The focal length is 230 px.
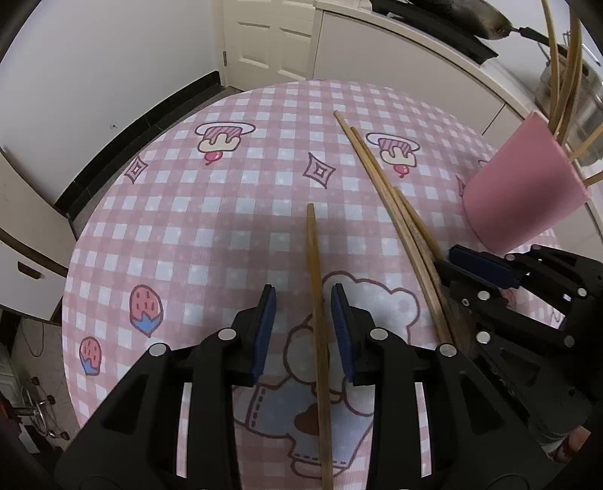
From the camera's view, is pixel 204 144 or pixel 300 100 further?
pixel 300 100

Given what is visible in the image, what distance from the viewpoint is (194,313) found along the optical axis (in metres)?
0.117

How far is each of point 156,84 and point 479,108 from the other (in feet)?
4.852

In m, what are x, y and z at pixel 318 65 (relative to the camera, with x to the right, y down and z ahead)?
(0.032, -0.365, 0.413)

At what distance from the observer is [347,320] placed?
87mm

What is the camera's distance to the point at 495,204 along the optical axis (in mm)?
134

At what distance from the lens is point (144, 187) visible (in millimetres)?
148

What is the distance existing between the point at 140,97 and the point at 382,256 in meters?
1.467

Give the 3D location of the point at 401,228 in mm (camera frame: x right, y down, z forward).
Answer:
(67, -3, 150)

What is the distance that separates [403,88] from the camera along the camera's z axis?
346mm

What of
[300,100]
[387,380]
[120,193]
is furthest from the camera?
[300,100]

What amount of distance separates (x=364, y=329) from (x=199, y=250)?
104mm

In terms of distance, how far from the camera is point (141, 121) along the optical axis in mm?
1020

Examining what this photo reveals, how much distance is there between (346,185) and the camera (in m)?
0.164

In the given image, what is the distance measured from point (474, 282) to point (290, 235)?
0.119 m

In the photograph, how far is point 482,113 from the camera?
279mm

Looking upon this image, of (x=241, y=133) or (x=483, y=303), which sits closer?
(x=483, y=303)

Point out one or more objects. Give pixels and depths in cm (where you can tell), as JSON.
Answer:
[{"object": "white door", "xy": [271, 38], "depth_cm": 86.6}, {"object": "dark pan", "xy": [470, 19]}, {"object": "pink cup", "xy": [528, 188]}, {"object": "pink checked tablecloth", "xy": [188, 210], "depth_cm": 14.4}]
